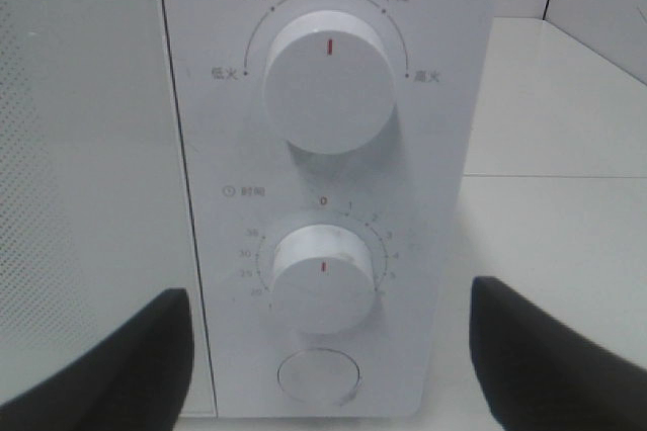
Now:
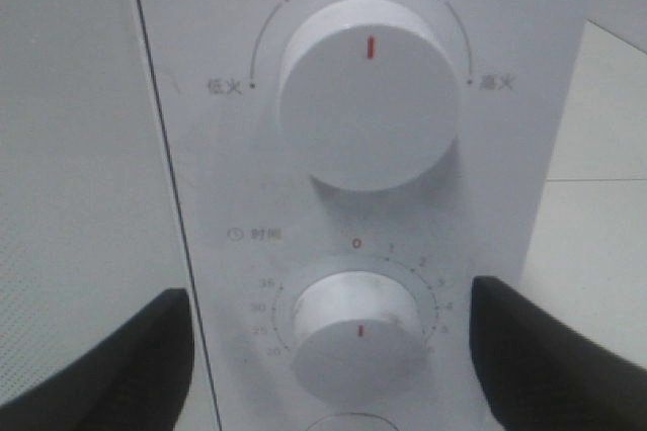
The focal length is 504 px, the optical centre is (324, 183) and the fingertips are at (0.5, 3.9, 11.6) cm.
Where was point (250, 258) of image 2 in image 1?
[240, 211]
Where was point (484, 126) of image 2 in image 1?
[418, 110]
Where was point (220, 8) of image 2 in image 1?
[223, 14]
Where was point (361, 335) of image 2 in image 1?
[323, 270]
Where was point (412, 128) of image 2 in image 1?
[360, 106]
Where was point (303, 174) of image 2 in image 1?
[282, 143]
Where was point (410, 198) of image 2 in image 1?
[364, 165]
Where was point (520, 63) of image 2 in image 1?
[444, 62]
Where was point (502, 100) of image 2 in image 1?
[431, 90]
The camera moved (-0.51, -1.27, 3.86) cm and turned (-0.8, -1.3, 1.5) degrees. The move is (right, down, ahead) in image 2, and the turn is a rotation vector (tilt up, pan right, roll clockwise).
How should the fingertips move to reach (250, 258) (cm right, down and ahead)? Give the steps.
In image 1: (240, 211)
Lens distortion: small
Without the rotation = (240, 211) rotated by (0.8, 1.3, -1.5) degrees = (252, 206)
Shift in y = 206 − 258 = -52 px
Pixels from centre = 206 − 183 = 23 px
Depth = (focal length × move down − pixels from centre × move ahead) / shift = (504 × (-1.27) − 23 × 3.86) / (-52) = (-640.08 − 88.78) / (-52) = -728.86 / (-52) = 14.0 cm
Right of the camera = (x − centre x) × depth / focal length = (250 − 324) × 14.0 / 504 = -2.1 cm
Down from the camera = (y − centre y) × depth / focal length = (258 − 183) × 14.0 / 504 = 2.1 cm
Offset = (right, down, depth) − fingertips = (-2.1, 2.1, 14.0) − (0.5, 3.9, 11.6) = (-2.6, -1.8, 2.4) cm
Would closing now pinch that exact spot? no
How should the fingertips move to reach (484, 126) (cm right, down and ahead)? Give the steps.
In image 1: (418, 110)
Lens distortion: small
Without the rotation = (418, 110) rotated by (0.8, 1.3, -1.5) degrees = (428, 100)
Shift in x = 428 − 484 = -56 px
Pixels from centre = 428 − 324 = 104 px
Depth = (focal length × move right − pixels from centre × move ahead) / shift = (504 × (-0.51) − 104 × 3.86) / (-56) = (-257.04 − 401.44) / (-56) = -658.48 / (-56) = 11.8 cm
Right of the camera = (x − centre x) × depth / focal length = (484 − 324) × 11.8 / 504 = 3.7 cm
Down from the camera = (y − centre y) × depth / focal length = (126 − 183) × 11.8 / 504 = -1.3 cm
Offset = (right, down, depth) − fingertips = (3.7, -1.3, 11.8) − (0.5, 3.9, 11.6) = (3.2, -5.2, 0.2) cm
Would closing now pinch that exact spot? no
